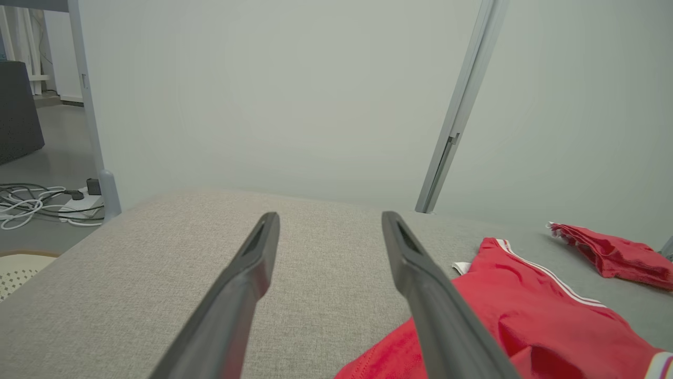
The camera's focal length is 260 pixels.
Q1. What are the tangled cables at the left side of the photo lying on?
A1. The tangled cables are lying on the grey floor.

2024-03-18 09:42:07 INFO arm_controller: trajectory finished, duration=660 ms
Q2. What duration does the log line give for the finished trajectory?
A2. The log line gives a duration of 660 ms.

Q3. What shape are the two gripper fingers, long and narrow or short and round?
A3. The gripper fingers are long and narrow.

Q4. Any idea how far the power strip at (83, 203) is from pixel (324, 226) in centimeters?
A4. 114.0 centimetres

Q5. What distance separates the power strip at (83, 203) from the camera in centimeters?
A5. 98.0 centimetres

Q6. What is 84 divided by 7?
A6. 12

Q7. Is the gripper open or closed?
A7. The gripper is open, with a clear gap between its two fingers.

